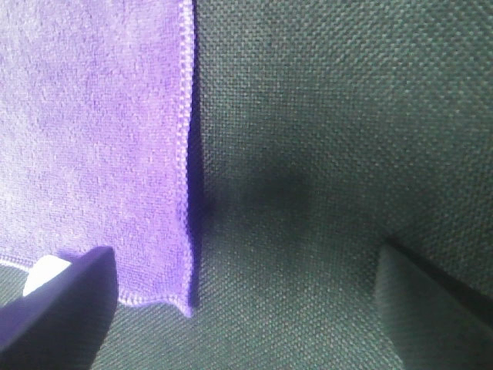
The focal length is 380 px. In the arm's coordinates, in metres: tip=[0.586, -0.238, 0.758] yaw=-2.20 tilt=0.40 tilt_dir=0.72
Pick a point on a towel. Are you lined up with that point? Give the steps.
Towel: pixel (96, 71)
Where the gripper would land: (260, 253)
Gap right in the picture ≈ -0.062 m
Gap up in the picture ≈ 0.058 m
Picture right, in the arm's axes = (cos(yaw), sin(yaw)) = (cos(-2.20), sin(-2.20)) = (-0.589, -0.808)
Picture up, in the arm's axes = (-sin(yaw), cos(yaw)) = (0.808, -0.589)
Move = gap right · picture right + gap up · picture up = -0.062 · (-0.589, -0.808) + 0.058 · (0.808, -0.589) = (0.083, 0.016) m
New position = tip + move = (0.586, -0.238) + (0.083, 0.016) = (0.669, -0.222) m
Length of the move = √(0.083² + 0.016²) = 0.085 m
Lined up (within 0.02 m)? 0.085 ≥ 0.02, so no
